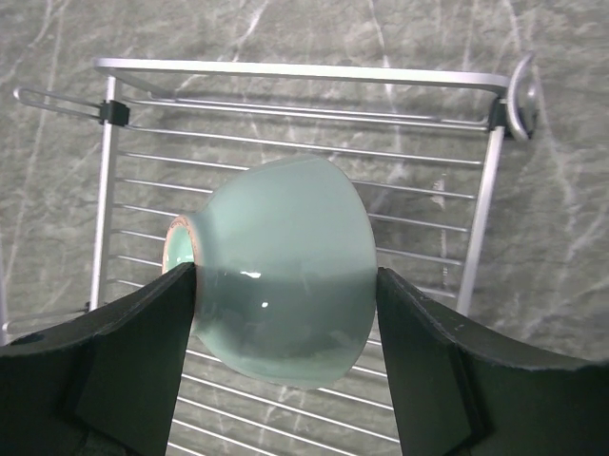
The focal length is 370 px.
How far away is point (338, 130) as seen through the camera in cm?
32.4

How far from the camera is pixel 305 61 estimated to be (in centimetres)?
32.8

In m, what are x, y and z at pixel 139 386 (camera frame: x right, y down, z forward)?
(-0.043, 0.041, 0.096)

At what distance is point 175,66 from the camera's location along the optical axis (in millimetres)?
258

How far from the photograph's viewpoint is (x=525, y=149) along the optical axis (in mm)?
284

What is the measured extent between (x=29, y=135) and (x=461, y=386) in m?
0.514

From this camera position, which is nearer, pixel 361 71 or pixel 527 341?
pixel 361 71

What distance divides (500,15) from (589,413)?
328 millimetres

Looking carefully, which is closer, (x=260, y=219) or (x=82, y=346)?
(x=82, y=346)

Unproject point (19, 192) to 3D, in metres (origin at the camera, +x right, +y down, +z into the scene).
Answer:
(-0.333, -0.045, 0.432)

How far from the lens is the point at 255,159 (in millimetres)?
347

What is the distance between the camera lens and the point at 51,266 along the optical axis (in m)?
0.425

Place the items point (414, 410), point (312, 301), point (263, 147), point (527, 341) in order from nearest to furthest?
1. point (414, 410)
2. point (312, 301)
3. point (527, 341)
4. point (263, 147)

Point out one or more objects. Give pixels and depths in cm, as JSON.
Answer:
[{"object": "pale green bowl", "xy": [285, 256], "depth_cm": 13.4}, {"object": "dish rack", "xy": [295, 142], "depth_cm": 33.5}]

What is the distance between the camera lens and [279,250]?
0.134 meters

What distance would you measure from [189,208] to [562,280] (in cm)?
32.9

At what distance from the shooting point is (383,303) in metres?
0.134

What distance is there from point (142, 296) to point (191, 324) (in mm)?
37
